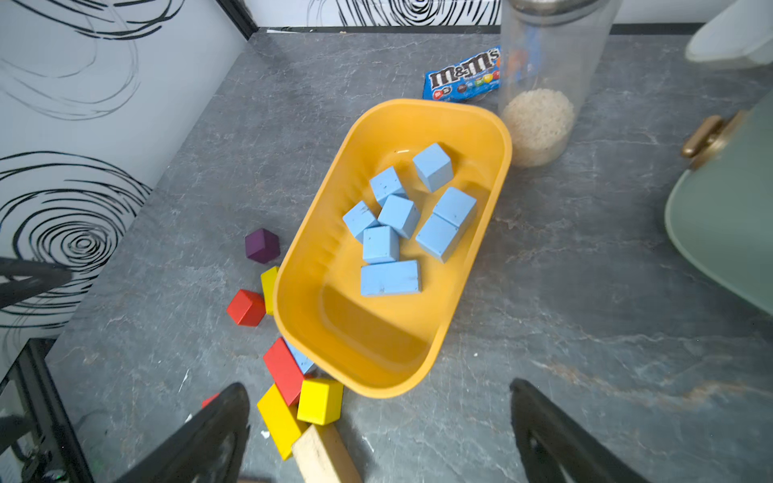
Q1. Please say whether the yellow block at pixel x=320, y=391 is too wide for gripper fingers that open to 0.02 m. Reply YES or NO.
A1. YES

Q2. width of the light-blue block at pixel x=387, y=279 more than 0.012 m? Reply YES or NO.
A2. YES

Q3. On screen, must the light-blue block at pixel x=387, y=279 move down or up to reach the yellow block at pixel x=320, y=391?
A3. Down

